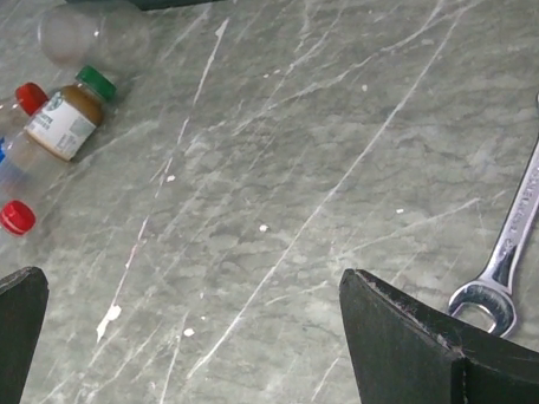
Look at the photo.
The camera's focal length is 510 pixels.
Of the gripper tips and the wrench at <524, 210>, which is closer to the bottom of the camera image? The gripper tips are nearer the bottom of the camera image than the wrench at <524, 210>.
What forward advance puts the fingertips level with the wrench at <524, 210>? 109 mm.
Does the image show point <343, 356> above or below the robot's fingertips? Point <343, 356> appears below the robot's fingertips in the image.
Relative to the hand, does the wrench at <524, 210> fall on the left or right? That's right.
